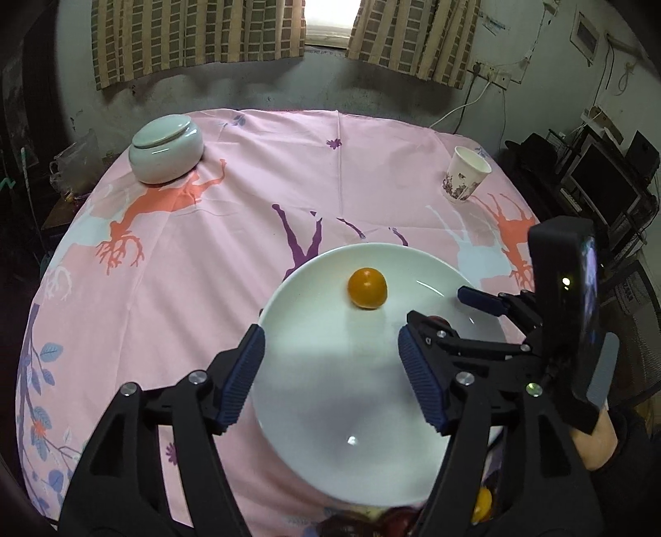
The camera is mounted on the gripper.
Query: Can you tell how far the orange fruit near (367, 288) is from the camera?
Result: 23.4 centimetres
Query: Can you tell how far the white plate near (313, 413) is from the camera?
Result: 18.7 centimetres
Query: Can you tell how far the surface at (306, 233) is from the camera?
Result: 30.0 centimetres
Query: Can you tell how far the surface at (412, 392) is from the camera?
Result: 20.7 centimetres
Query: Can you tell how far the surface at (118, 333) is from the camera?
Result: 19.3 centimetres
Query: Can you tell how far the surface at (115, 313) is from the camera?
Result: 20.4 centimetres
